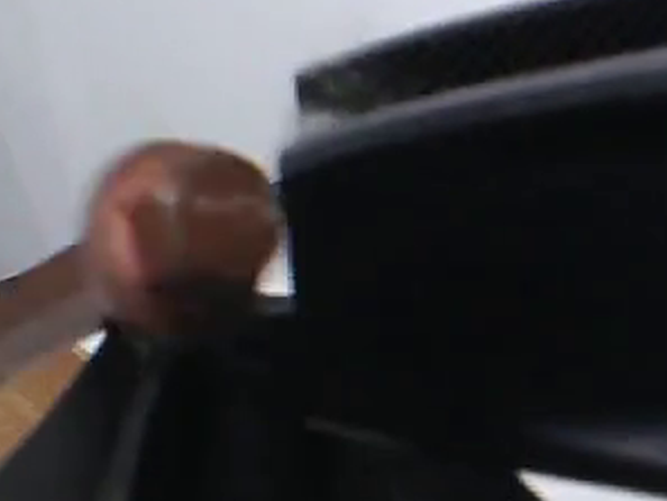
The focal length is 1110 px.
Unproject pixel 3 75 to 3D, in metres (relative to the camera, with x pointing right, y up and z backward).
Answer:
(-0.406, 0.214, -1.326)

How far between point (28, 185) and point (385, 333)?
1339mm

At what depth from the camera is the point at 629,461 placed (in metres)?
0.078

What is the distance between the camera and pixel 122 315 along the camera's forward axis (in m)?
0.103

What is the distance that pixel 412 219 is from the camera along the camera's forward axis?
7.6 cm

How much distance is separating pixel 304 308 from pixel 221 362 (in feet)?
0.100

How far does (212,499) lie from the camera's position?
0.355ft

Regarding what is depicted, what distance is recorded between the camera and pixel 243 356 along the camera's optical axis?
0.107 m

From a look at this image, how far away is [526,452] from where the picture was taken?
7.9 cm

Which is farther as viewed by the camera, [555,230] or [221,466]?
[221,466]

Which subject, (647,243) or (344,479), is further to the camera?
(344,479)

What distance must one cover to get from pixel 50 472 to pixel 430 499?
2.8 centimetres

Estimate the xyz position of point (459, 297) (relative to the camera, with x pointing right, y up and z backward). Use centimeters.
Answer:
(0.8, -0.3, -7.7)

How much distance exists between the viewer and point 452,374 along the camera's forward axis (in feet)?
0.257

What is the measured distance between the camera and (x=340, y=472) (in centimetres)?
10.9

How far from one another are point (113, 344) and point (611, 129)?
5.5 centimetres

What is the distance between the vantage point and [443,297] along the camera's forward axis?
77 mm

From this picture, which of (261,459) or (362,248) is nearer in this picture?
(362,248)

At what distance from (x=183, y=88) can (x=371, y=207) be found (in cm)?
106.7

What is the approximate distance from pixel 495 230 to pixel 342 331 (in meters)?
0.013

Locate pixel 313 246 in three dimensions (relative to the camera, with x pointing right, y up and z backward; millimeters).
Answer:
(-1, 0, -77)
